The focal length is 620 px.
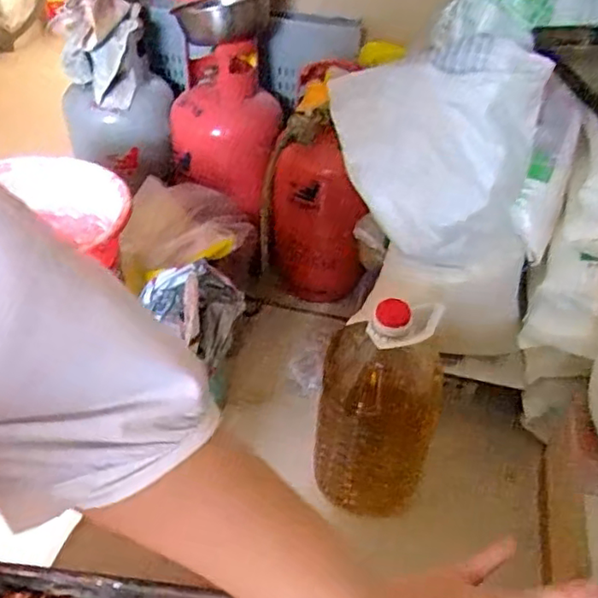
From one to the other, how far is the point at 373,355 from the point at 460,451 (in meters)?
0.493

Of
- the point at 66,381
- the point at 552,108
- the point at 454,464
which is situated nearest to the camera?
the point at 66,381

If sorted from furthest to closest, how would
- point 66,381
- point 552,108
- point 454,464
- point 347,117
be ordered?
point 454,464, point 347,117, point 552,108, point 66,381

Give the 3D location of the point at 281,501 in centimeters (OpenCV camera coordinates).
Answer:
(-0.9, 10.5, 32.2)

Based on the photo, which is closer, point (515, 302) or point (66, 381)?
point (66, 381)

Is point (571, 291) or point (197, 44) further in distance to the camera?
point (197, 44)

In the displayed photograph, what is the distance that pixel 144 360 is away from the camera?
272 millimetres

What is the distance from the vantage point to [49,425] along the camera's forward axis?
262 mm

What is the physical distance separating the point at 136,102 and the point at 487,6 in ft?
3.201

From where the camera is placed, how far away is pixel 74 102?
1721 millimetres

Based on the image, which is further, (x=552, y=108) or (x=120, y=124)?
(x=120, y=124)

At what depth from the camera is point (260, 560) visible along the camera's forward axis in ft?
1.019

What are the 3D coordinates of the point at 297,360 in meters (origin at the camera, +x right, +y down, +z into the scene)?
(-0.003, 0.160, 1.594)

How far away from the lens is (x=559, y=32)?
1372mm

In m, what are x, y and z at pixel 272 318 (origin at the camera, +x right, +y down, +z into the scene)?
(-0.080, 0.059, 1.892)

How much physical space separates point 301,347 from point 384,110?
641 mm

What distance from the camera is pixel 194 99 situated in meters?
1.710

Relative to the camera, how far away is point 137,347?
27.1cm

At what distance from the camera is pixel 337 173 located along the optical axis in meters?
1.547

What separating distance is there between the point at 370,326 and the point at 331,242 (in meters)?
0.567

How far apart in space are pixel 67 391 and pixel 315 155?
135.2cm

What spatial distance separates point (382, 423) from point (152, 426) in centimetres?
92.9

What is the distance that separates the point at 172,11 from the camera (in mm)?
1590
